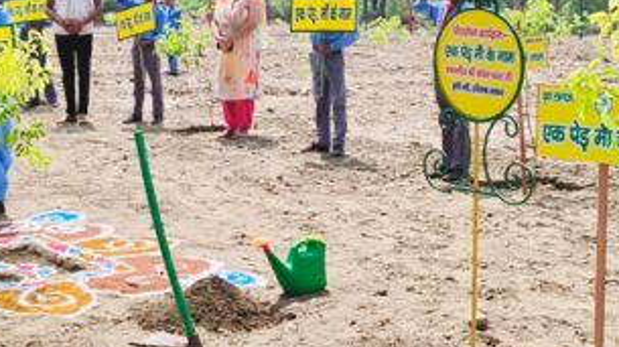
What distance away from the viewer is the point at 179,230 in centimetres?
755

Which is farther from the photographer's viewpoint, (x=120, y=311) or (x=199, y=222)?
(x=199, y=222)

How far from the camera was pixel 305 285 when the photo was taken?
5.86 metres

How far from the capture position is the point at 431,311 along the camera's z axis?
5497 mm

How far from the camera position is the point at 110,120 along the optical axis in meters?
13.7

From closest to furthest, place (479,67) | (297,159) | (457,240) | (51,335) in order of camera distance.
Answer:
(479,67)
(51,335)
(457,240)
(297,159)

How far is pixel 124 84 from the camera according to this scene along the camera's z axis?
1886cm

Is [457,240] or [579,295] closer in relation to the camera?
[579,295]

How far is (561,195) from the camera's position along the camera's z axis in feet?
29.6

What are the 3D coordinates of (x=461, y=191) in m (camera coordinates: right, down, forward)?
(1.30, 0.15, 9.13)

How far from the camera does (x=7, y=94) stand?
6617 millimetres

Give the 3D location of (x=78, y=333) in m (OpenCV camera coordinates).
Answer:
(-1.11, 0.77, 5.21)

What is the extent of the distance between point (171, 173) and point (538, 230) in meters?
3.70

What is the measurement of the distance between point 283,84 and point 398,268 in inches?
504

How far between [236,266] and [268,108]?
8.77m

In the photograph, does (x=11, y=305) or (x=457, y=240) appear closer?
(x=11, y=305)

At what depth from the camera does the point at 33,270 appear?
646cm

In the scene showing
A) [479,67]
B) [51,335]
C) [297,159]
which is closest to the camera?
[479,67]

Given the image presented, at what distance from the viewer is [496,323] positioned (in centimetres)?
532

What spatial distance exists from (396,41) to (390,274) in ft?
87.4

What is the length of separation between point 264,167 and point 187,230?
2831mm

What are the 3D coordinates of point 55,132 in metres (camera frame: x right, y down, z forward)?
(-2.96, -0.48, 12.50)

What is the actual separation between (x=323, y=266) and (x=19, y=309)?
162 centimetres
